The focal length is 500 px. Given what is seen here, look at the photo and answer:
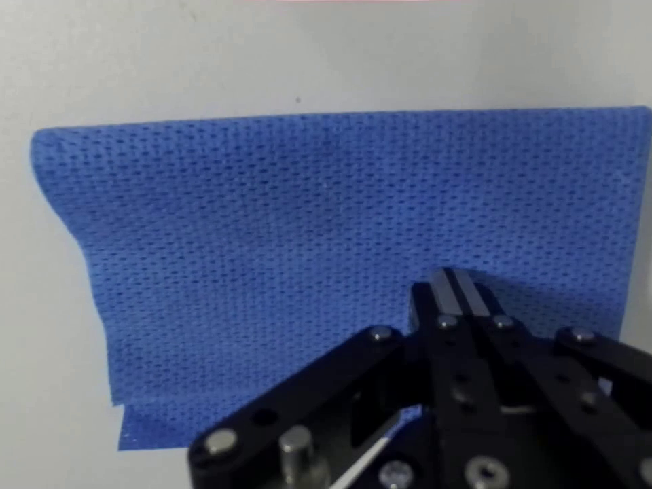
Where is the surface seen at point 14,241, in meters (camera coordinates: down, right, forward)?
(-0.001, -0.111, 0.187)

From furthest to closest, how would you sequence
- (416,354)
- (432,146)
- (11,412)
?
(11,412) > (432,146) > (416,354)

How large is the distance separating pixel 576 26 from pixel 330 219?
3.95 inches

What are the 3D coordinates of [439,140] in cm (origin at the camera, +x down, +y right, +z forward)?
(-3.3, 3.6, 15.7)

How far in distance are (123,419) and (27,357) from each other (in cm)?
4.5

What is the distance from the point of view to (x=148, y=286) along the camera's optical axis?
18.3cm

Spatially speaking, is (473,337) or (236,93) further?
(236,93)

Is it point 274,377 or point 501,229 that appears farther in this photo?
point 274,377

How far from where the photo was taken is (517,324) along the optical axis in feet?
0.416

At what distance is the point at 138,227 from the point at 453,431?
13.0 cm

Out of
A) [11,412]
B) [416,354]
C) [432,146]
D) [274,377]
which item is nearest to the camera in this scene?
[416,354]

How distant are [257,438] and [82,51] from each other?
13.5 cm

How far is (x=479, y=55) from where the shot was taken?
0.158 meters

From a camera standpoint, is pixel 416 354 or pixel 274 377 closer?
pixel 416 354

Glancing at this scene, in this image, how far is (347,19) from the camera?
0.154 m

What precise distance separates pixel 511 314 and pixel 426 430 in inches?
3.80

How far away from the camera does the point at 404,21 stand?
0.506ft

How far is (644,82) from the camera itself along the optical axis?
160mm

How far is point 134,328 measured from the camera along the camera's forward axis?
0.620ft

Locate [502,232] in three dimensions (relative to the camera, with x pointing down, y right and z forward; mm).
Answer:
(-4, 60, 166)

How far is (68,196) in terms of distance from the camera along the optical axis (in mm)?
168

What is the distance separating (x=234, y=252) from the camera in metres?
0.176

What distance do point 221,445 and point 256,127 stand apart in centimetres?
10.2
